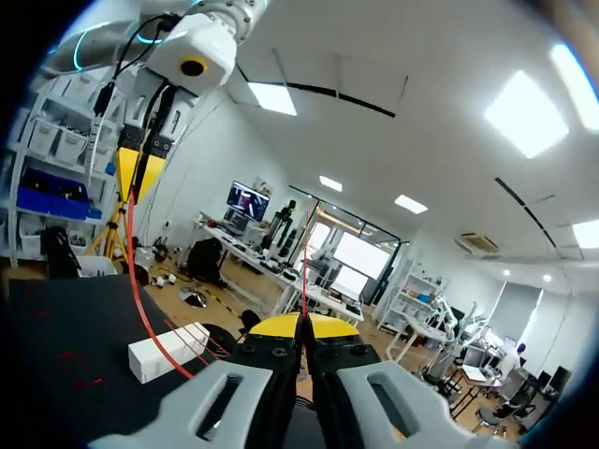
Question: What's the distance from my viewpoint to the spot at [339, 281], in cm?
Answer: Around 230.4 centimetres

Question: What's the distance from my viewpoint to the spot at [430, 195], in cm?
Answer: Around 262.4 centimetres

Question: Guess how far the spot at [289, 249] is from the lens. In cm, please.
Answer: Around 595.4 centimetres

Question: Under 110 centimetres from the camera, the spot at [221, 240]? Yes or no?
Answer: No

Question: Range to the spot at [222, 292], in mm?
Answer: Around 2453 millimetres

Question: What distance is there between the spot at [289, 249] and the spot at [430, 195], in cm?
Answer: Around 427.7 centimetres

